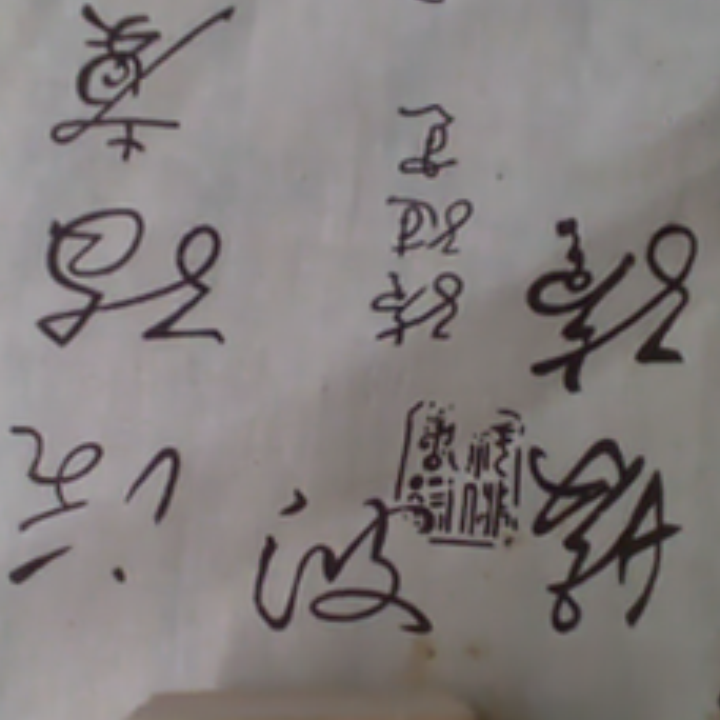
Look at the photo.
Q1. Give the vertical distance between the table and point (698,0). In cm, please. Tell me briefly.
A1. Point (698,0) is 0.0 centimetres above the table.

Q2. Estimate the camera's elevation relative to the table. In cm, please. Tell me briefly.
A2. The camera is 31.2 centimetres above the table.

